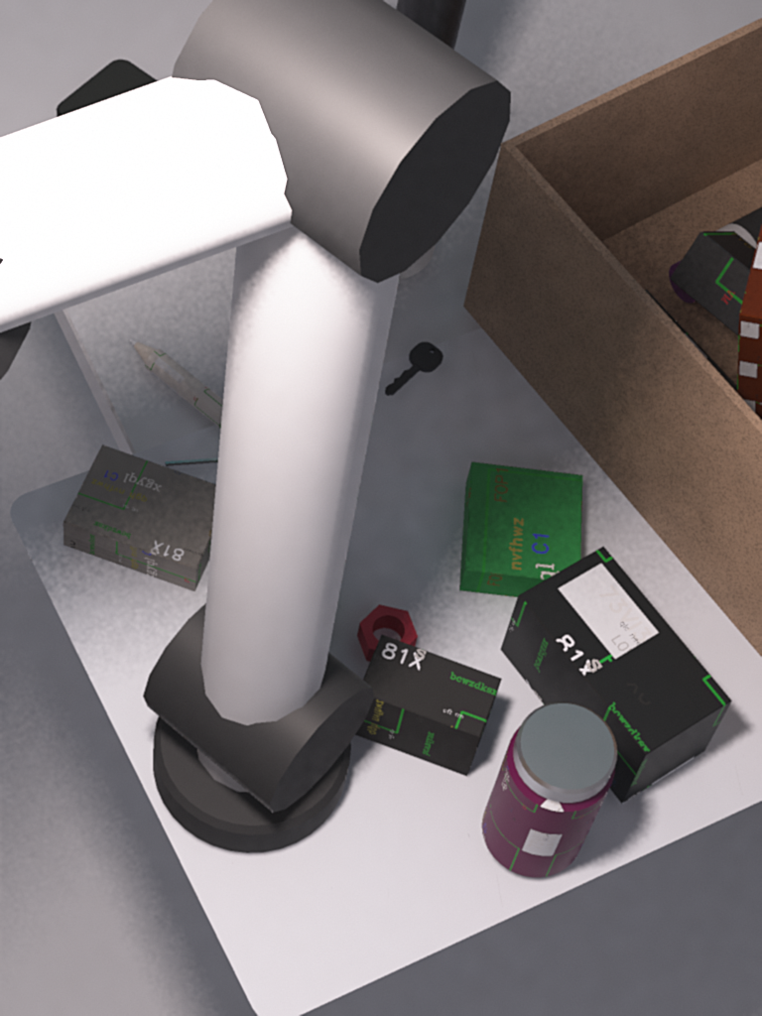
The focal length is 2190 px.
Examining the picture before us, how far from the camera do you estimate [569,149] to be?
4.664ft

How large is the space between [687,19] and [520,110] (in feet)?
0.559

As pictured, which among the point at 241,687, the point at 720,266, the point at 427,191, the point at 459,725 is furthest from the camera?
the point at 720,266

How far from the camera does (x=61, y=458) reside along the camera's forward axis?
7.019 ft

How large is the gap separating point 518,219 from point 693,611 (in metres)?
0.275

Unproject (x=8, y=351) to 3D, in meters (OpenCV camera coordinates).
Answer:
(-0.142, -0.060, 0.838)

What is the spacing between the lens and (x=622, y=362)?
137.3 centimetres

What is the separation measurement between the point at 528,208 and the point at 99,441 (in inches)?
34.02

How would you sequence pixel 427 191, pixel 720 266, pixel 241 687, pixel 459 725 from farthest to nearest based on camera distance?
1. pixel 720 266
2. pixel 459 725
3. pixel 241 687
4. pixel 427 191

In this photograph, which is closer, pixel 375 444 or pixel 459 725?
pixel 459 725

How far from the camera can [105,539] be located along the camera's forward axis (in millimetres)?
1359

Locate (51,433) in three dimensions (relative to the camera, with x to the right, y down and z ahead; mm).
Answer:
(-324, -74, 2154)

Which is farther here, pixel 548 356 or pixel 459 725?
pixel 548 356

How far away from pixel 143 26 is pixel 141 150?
86.7 centimetres

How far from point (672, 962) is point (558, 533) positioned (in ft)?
2.224

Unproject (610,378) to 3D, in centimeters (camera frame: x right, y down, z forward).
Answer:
(14.6, -8.2, 139.5)

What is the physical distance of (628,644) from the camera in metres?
1.309

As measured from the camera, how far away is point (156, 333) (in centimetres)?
147.8

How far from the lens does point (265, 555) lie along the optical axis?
1.043 m

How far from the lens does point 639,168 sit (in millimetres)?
1505

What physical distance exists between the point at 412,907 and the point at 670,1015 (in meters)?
0.701

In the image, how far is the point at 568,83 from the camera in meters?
1.639

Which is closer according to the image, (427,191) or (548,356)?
(427,191)
